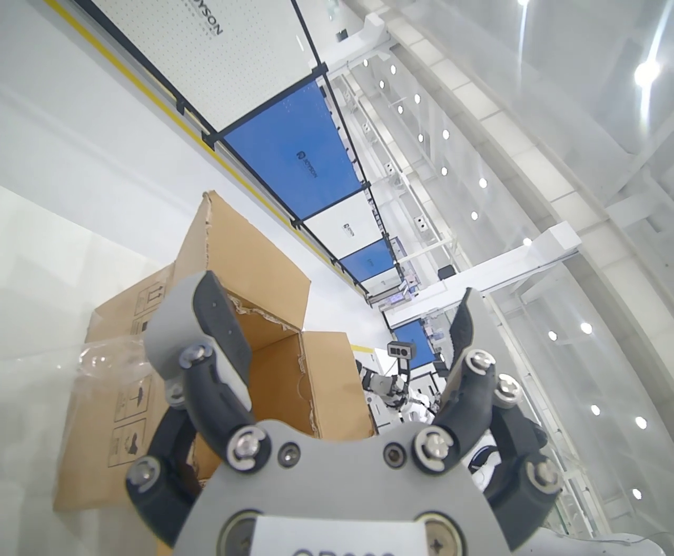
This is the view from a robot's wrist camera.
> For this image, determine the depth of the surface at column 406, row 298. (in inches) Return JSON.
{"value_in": 302.7}
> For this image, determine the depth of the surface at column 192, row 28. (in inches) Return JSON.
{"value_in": 57.7}
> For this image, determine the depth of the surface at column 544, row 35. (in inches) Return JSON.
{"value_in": 206.4}
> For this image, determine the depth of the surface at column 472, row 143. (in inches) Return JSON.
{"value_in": 319.9}
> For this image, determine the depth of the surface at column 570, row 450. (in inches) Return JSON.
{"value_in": 287.2}
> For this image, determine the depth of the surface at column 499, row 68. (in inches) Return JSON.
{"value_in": 267.8}
